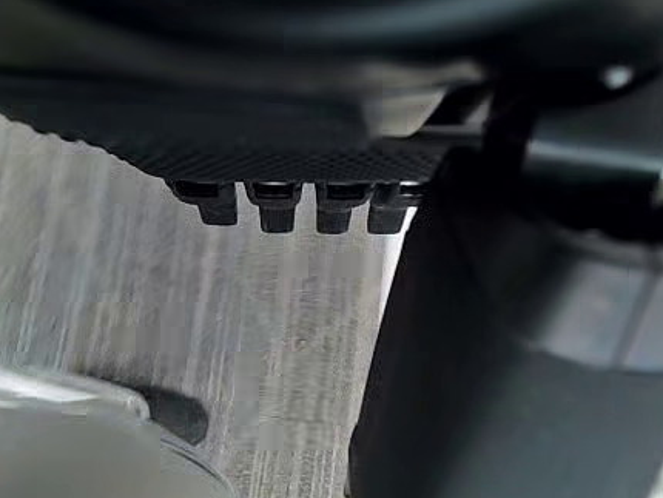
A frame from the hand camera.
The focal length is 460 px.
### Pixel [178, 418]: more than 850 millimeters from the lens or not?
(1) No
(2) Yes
1

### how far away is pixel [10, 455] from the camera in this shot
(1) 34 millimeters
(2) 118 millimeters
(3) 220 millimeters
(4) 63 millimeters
2

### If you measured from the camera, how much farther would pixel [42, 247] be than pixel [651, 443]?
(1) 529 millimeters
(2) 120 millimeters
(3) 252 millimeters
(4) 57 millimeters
1

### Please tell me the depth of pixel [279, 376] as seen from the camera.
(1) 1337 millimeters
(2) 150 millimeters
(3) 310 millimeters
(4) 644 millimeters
4

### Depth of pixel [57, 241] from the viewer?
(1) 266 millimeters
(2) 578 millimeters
2

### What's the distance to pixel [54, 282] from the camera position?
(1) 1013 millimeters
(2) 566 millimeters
2

